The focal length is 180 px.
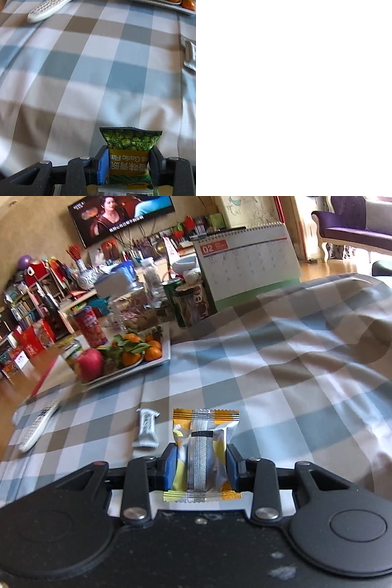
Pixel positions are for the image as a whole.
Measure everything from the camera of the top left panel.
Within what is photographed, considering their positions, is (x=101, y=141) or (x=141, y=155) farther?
(x=101, y=141)

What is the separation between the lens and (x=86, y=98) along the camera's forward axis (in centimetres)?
29.4

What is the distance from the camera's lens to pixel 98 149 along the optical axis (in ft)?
0.82

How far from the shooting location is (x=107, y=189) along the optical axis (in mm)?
136

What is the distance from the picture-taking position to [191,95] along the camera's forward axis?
29.1cm

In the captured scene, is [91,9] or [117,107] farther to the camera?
[91,9]

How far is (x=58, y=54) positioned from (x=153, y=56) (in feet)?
0.60

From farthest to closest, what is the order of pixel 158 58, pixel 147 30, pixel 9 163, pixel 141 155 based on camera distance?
1. pixel 147 30
2. pixel 158 58
3. pixel 9 163
4. pixel 141 155

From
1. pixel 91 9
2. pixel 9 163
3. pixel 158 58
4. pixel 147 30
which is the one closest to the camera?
pixel 9 163

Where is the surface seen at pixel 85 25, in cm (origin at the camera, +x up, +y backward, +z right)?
(16.3, -39.5, -3.2)

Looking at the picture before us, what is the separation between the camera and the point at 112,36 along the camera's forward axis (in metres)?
0.38

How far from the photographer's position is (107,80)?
313 millimetres

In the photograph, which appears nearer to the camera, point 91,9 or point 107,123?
point 107,123

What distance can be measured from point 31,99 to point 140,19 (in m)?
0.31

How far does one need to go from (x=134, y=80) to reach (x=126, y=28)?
0.15 metres

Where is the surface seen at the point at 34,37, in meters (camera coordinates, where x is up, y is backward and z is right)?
(0.132, -0.376, -0.144)

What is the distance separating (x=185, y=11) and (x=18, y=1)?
1.617 ft

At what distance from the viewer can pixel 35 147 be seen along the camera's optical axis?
258mm

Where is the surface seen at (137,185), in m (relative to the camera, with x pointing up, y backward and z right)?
(-0.070, -0.134, 0.030)

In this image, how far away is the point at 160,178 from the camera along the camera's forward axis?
0.308 feet

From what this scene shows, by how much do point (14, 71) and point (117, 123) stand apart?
0.711 feet

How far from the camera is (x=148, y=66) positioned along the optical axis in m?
0.33

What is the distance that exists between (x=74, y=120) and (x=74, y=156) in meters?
0.06
